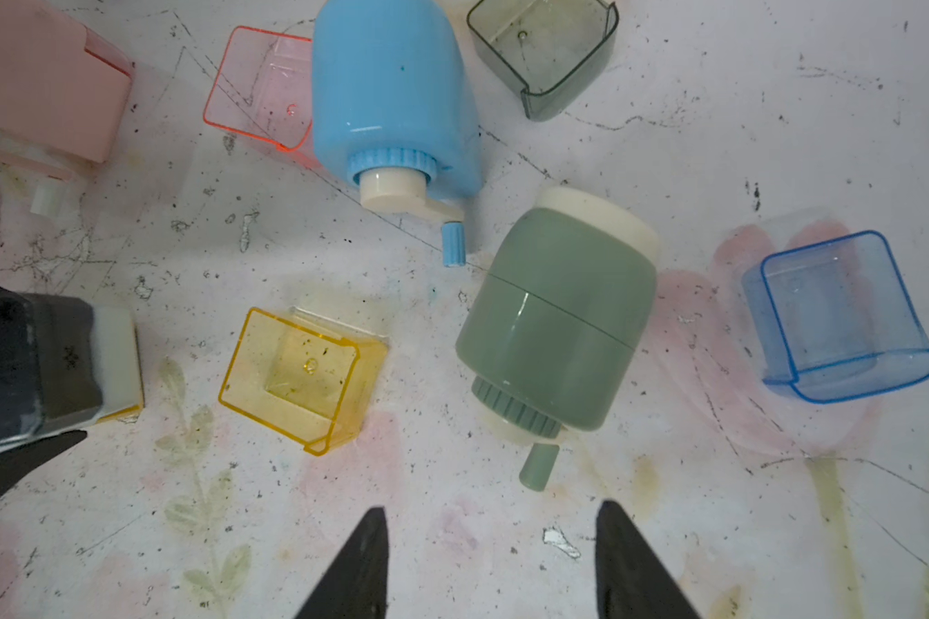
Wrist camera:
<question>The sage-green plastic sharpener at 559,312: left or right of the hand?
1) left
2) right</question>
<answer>2</answer>
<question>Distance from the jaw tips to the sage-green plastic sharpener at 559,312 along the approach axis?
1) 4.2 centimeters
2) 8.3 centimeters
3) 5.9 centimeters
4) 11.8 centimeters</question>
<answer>3</answer>
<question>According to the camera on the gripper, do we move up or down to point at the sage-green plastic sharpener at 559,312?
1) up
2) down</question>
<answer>1</answer>
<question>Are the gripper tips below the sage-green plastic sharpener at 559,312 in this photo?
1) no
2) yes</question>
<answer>2</answer>
